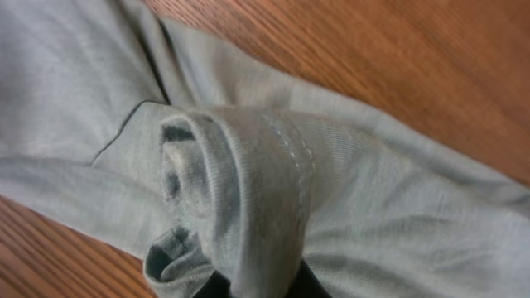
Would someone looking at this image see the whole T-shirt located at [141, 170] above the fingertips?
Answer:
Yes
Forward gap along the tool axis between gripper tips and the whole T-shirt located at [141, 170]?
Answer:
About 6.4 centimeters
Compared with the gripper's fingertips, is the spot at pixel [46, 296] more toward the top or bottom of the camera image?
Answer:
Bottom
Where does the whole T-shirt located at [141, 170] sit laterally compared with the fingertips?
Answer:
7.1 centimeters left
